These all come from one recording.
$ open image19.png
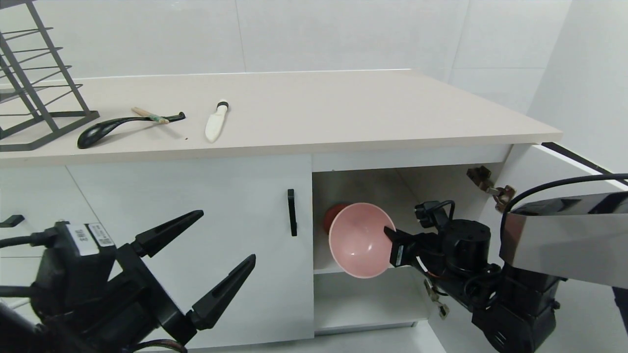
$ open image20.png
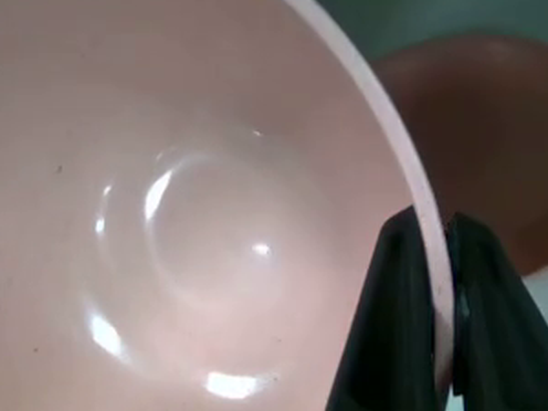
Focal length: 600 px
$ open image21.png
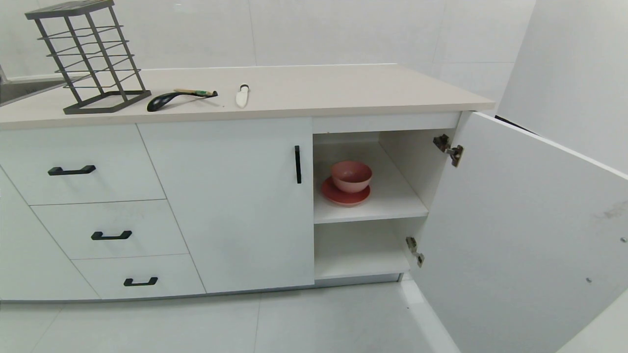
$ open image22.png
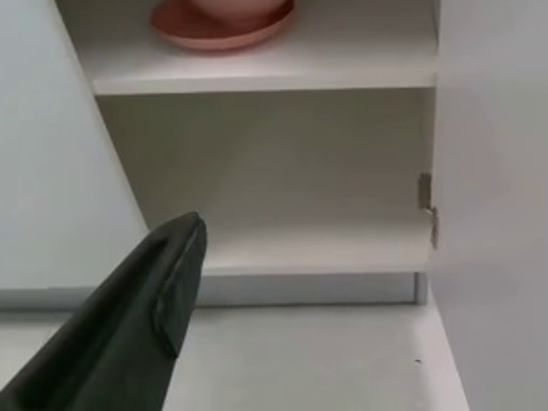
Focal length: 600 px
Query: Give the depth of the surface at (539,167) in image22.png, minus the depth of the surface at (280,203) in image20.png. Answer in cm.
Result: 21.0 centimeters
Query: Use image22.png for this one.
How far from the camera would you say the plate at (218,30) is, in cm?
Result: 70.9 centimeters
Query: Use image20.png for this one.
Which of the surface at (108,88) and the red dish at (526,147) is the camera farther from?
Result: the red dish at (526,147)
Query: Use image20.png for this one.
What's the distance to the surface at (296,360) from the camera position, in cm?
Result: 16.2 centimeters
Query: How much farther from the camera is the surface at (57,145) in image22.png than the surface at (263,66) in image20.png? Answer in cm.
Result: 58.7 centimeters
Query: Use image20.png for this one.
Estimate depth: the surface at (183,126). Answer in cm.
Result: 16.8 centimeters
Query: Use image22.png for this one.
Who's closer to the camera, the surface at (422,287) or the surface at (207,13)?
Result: the surface at (207,13)
